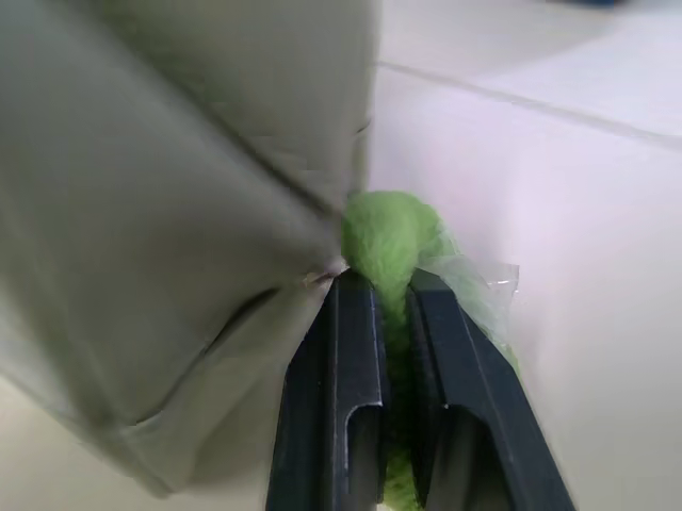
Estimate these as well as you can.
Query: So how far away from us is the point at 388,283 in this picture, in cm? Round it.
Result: 8
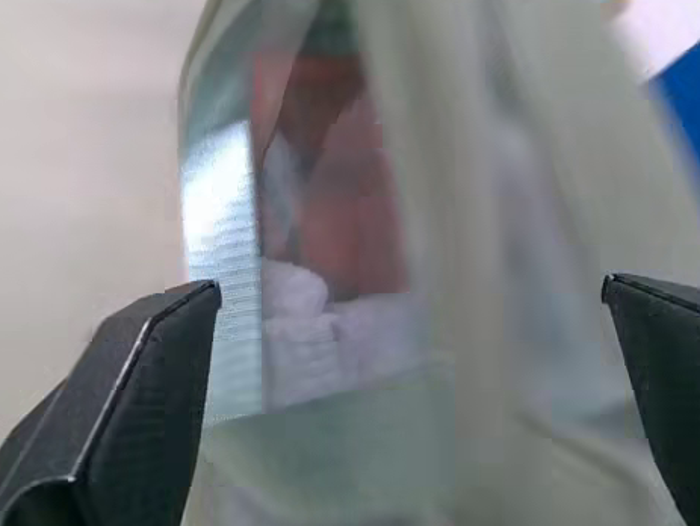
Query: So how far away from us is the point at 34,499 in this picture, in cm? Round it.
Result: 6
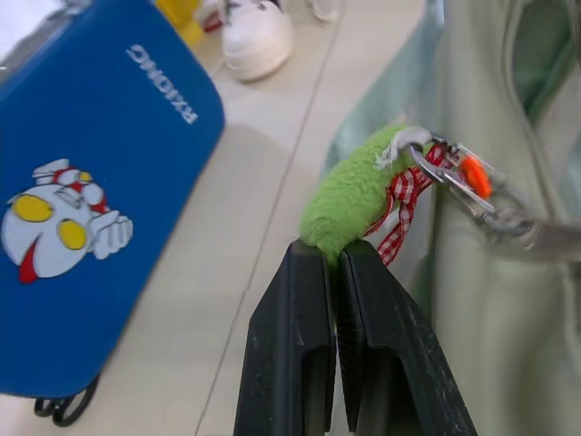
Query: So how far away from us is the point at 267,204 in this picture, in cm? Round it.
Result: 34
